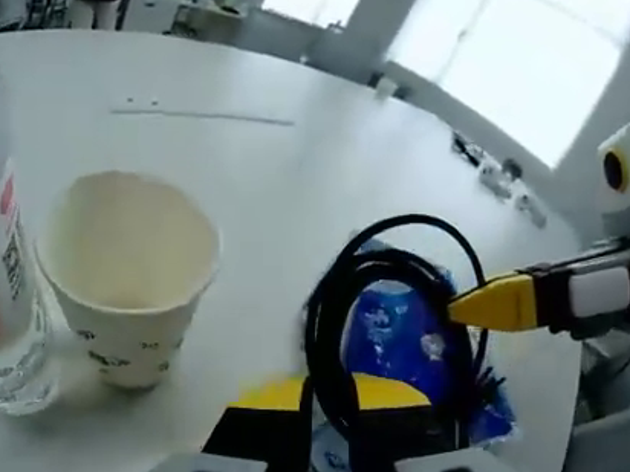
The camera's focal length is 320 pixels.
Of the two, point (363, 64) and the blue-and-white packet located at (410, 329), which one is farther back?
point (363, 64)
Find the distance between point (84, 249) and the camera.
11.0 centimetres
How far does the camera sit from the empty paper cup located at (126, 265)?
13.4 centimetres
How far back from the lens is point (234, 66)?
68.1 centimetres
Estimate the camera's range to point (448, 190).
60.2 centimetres
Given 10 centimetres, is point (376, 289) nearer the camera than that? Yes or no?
no
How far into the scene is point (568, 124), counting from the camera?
160.8 centimetres
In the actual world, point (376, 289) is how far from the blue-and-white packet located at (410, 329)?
3.9 centimetres
